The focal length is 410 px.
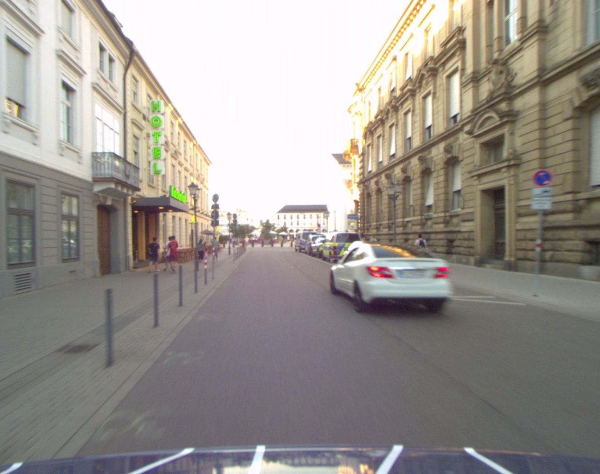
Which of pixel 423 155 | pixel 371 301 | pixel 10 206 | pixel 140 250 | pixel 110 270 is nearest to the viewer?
pixel 371 301

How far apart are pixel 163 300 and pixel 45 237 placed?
4.64 meters

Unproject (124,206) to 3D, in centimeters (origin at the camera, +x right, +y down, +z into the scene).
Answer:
(-876, -151, 1923)

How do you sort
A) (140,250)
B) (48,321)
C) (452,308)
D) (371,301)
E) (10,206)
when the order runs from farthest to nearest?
(140,250)
(10,206)
(48,321)
(371,301)
(452,308)

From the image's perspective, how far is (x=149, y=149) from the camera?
23.9 m

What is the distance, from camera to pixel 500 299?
37.5ft

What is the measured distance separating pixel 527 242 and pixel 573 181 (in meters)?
2.94

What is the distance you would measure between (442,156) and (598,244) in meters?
11.8

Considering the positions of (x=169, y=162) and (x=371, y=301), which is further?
(x=169, y=162)

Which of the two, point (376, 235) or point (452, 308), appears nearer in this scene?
point (452, 308)

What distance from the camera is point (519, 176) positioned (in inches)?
683

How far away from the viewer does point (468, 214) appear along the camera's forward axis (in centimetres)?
2158

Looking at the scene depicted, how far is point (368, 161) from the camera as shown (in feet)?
138

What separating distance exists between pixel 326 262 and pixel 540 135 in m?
13.9

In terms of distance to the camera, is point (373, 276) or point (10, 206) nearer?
point (373, 276)

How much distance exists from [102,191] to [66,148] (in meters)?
2.83

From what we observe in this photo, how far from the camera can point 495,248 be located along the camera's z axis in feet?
65.7

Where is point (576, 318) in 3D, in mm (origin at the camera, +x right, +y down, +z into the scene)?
(5628, 1692, 8990)

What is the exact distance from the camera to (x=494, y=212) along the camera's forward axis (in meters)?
20.0

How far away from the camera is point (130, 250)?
65.0ft

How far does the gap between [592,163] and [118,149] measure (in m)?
19.0

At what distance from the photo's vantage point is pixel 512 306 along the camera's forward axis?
10.0 metres

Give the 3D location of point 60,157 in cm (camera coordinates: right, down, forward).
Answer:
(-812, -267, 1294)
